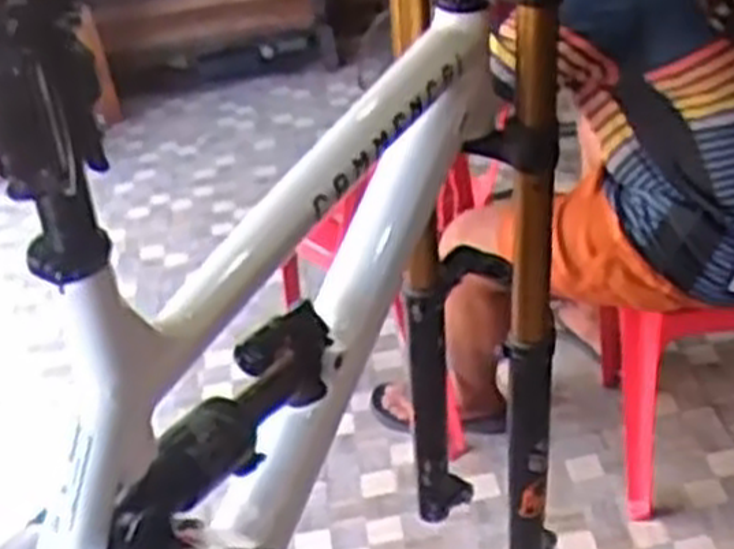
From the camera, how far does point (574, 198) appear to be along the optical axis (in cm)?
168.2

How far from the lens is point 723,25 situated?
1.567 meters

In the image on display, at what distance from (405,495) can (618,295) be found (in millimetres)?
615

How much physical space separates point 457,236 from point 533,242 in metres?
0.834

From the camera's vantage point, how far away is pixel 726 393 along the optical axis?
2.161 meters

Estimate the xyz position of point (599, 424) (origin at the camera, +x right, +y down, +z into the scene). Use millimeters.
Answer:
(463, 298, 2129)

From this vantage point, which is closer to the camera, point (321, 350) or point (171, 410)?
point (321, 350)

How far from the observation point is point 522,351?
1153 millimetres

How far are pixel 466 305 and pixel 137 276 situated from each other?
111.1cm

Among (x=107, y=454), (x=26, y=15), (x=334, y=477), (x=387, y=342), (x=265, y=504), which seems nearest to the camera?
(x=26, y=15)

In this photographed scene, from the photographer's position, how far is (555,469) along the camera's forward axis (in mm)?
2016

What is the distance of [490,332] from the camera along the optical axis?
1946mm

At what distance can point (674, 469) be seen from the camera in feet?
6.556

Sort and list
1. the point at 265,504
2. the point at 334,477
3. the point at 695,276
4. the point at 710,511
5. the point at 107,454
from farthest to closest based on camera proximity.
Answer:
the point at 334,477 > the point at 710,511 > the point at 695,276 > the point at 265,504 > the point at 107,454

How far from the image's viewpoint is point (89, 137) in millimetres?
587

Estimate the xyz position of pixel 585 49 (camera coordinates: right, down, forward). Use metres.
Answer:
(0.328, -0.337, 1.596)

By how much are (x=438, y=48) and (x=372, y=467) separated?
4.580 feet

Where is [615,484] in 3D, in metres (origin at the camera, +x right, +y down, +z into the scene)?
(0.464, 0.391, 1.989)

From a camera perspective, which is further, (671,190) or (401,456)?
(401,456)

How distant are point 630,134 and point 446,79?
811 millimetres

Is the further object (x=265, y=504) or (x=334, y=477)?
(x=334, y=477)

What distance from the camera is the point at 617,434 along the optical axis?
6.832 feet

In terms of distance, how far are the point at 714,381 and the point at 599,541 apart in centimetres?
49.6
